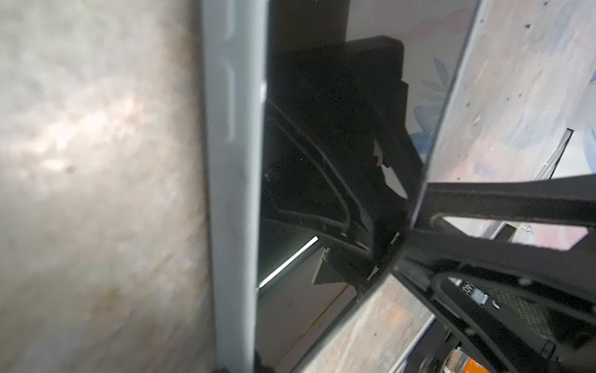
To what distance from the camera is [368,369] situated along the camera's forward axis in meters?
0.242

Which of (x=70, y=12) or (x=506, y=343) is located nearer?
(x=70, y=12)

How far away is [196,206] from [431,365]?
344mm

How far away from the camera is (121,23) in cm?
4.4

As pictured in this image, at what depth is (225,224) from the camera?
0.240 feet

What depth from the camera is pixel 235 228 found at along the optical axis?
73mm

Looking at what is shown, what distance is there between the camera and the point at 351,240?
0.113 metres

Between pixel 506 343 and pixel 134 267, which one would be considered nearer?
pixel 134 267

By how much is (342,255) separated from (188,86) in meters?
0.076

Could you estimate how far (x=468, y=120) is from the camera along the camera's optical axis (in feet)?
0.592

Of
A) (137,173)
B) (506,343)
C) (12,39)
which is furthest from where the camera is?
(506,343)

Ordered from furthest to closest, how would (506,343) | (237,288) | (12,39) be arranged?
(506,343) → (237,288) → (12,39)

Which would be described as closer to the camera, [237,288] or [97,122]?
[97,122]

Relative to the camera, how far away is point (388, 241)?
0.121m

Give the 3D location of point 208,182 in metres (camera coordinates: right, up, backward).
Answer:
(-0.016, 0.001, -0.069)

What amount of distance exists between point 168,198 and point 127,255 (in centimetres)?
1.0

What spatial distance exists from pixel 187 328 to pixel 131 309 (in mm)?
18

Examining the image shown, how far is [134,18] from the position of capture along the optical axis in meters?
0.045

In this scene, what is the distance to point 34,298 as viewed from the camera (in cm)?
5.2

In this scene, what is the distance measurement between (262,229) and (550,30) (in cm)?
21.3

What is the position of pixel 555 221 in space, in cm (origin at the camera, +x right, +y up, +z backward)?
(7.3, -0.8, -13.5)

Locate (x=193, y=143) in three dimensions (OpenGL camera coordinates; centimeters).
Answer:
(-1.6, 0.6, -6.2)

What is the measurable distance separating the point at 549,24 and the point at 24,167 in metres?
0.244
